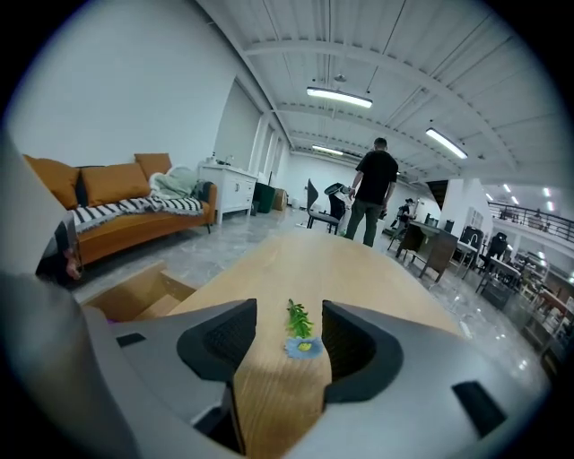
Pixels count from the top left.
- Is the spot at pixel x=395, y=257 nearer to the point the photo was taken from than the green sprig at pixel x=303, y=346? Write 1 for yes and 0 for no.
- 0
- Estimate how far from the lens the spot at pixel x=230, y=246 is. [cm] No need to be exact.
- 129 cm
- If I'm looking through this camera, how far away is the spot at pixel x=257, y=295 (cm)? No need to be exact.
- 19 cm
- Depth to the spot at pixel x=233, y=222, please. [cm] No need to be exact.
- 203 cm
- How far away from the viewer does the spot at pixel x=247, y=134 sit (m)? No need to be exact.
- 2.64 m
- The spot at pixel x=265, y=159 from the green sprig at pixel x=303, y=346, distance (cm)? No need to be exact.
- 461 cm
